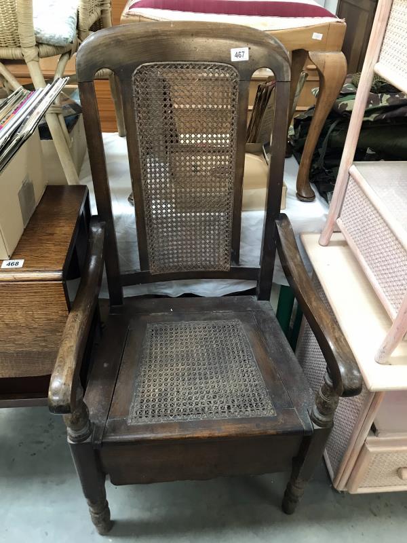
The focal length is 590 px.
Width-wise, the caned seat panel at (201,378) comes in at 0.37 m.
Side to side, the width of the caned back panel at (182,140) is about 0.45 m.
In the real scene, the caned seat panel at (201,378) and the caned back panel at (182,140) are separated by 0.55 m, point to point.
